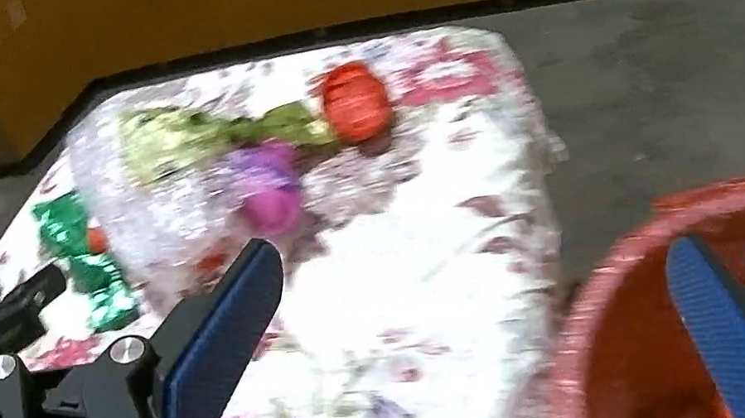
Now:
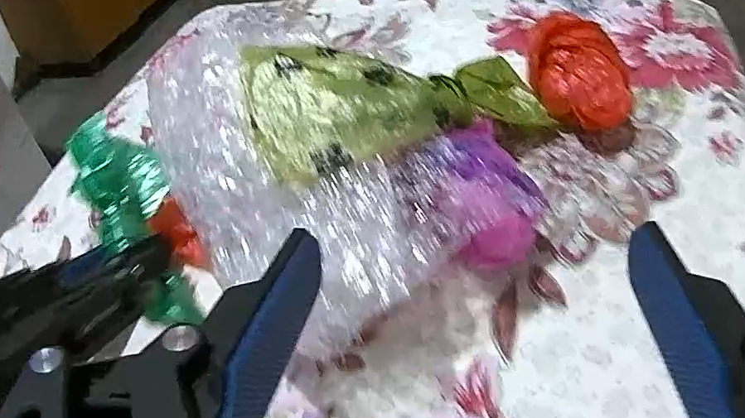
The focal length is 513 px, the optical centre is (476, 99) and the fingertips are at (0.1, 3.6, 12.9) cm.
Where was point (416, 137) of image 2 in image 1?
[217, 152]
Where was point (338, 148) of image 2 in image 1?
[173, 163]
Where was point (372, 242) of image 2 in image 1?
[190, 214]
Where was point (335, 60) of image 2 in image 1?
[175, 113]
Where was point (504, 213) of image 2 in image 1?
[265, 191]
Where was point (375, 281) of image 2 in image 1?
[193, 237]
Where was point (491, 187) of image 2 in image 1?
[257, 176]
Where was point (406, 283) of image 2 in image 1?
[210, 238]
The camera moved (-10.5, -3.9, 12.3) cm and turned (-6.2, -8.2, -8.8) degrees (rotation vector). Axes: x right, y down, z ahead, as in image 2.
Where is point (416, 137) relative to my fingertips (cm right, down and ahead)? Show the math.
Same point in image 1: (217, 152)
Lens distortion: too large to triangulate
Depth by eye ≈ 21.7 cm
Right of the camera = (x - centre x) · depth / focal length = (416 - 476) · 21.7 / 513 = -2.5 cm
Down from the camera = (y - centre y) · depth / focal length = (137 - 99) · 21.7 / 513 = 1.6 cm
From the fingertips = (right, down, depth) - fingertips = (-2.5, 1.6, 21.7) - (0.1, 3.6, 12.9) = (-2.6, -2.0, 8.8) cm
Between the fingers? no
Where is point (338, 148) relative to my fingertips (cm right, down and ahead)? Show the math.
Same point in image 1: (173, 163)
Lens distortion: noticeable, but triangulation still works here
Corrected for the turn = (173, 163) rotated by (6.2, 8.2, 8.8) degrees = (264, 67)
Disparity in y = 67 - 148 = -81 px
Pixels from centre = 67 - 99 = -32 px
Depth = (focal length · move down - pixels from centre · move ahead) / disparity = (513 · (-3.9) - (-32) · 12.3) / (-81) = (-2000.7 - (-393.6)) / (-81) = -1607.1 / (-81) = 19.8 cm
Right of the camera ≈ -5.5 cm
Down from the camera ≈ 2.0 cm
From the fingertips = (right, down, depth) - fingertips = (-5.5, 2.0, 19.8) - (0.1, 3.6, 12.9) = (-5.6, -1.6, 6.9) cm
Between the fingers? no
